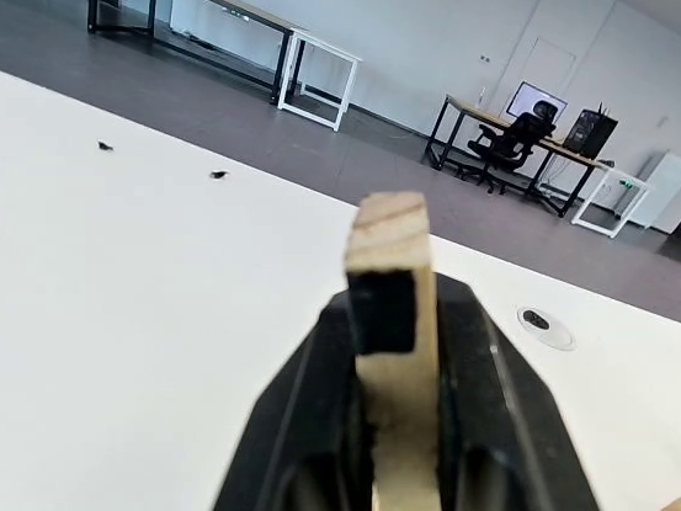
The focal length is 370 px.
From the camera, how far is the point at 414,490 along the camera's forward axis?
0.221 feet

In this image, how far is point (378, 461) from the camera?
0.214 ft

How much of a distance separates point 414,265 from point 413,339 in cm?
1.2

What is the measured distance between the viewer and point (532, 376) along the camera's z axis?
0.057 meters

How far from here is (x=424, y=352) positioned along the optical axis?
57 mm

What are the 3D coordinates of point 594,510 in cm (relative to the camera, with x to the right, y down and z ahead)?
(3.3, 3.4, 4.5)

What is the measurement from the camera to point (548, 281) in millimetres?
472

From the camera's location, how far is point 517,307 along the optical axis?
39.1 cm

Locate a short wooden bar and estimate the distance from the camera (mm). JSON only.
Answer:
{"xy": [390, 365], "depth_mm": 58}

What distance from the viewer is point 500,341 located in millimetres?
62

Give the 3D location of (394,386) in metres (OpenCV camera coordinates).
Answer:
(0.009, 0.021, 0.059)

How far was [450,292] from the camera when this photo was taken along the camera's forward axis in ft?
0.239
